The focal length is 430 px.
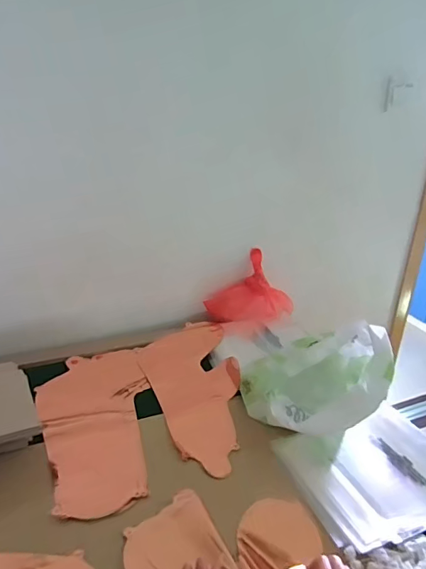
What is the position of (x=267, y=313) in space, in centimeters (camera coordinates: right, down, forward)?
(13.8, 7.2, 108.4)

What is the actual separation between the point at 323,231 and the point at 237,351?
0.47 metres

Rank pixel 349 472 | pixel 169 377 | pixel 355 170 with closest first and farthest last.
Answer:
pixel 349 472 → pixel 169 377 → pixel 355 170

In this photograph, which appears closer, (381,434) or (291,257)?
(381,434)

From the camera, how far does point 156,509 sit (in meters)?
0.64

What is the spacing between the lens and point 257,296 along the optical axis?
1105mm

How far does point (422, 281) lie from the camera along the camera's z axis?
100.36 inches

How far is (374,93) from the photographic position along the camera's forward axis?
3.713 ft

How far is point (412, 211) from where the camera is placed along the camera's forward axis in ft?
4.37

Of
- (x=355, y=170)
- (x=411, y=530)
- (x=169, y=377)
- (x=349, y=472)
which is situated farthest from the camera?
(x=355, y=170)

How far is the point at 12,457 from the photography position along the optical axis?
2.326ft

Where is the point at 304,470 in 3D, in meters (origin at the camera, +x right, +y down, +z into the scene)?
(0.147, 0.298, 0.695)

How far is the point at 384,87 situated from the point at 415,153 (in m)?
0.22

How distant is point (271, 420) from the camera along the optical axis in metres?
0.70

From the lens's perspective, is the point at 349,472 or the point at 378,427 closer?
the point at 349,472

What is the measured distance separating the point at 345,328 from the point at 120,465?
0.48 metres

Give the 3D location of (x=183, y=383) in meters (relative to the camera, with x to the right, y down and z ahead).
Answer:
(-0.062, 0.205, 0.903)

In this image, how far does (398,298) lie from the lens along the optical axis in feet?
4.71

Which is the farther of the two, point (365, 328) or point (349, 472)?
point (365, 328)

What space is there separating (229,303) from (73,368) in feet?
1.30

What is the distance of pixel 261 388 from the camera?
750 millimetres

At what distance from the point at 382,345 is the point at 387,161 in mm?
671

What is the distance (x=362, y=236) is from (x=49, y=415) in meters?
0.97
